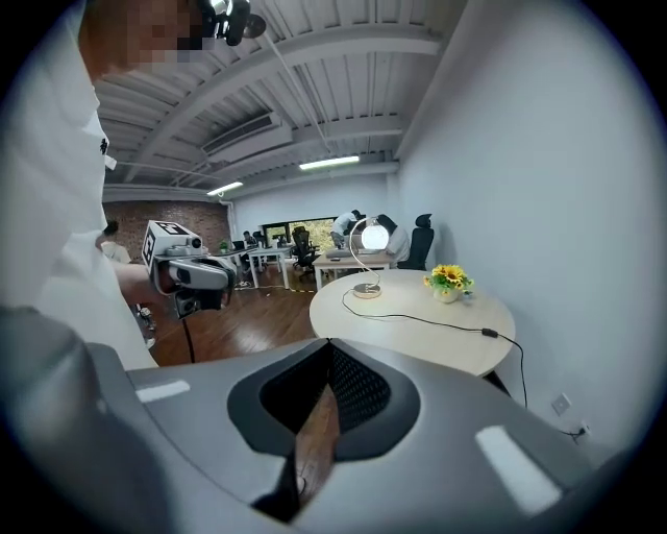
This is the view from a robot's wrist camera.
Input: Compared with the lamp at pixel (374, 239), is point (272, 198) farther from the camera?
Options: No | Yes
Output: Yes
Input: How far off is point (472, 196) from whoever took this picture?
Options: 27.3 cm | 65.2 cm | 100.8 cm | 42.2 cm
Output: 100.8 cm
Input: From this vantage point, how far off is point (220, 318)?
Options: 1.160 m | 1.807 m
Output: 1.807 m
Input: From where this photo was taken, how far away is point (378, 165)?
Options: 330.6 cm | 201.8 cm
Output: 330.6 cm
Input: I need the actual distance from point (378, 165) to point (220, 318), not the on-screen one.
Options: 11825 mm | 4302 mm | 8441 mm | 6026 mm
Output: 4302 mm
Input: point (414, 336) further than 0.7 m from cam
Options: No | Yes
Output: No
